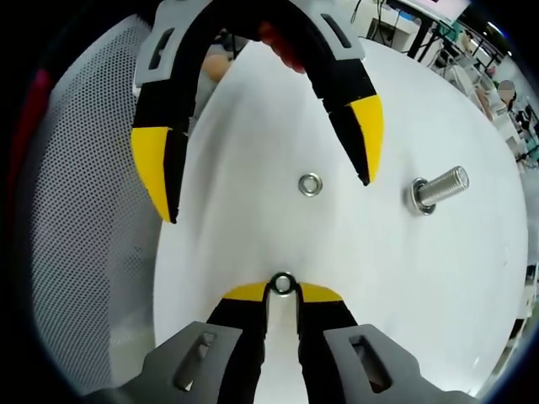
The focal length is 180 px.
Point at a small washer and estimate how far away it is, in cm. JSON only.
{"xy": [309, 184], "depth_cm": 14.2}
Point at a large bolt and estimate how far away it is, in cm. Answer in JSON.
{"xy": [425, 193], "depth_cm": 11.0}
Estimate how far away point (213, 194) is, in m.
0.143
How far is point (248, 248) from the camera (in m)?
0.131
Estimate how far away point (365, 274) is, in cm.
12.2
